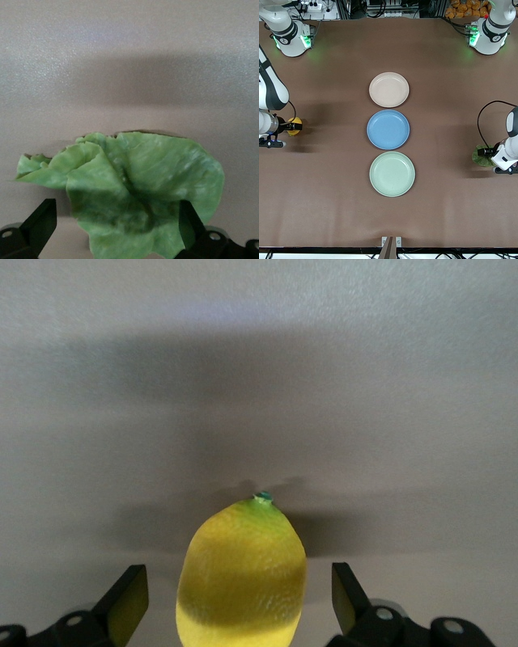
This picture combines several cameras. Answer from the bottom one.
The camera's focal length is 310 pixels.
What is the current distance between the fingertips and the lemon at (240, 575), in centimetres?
3.4cm.
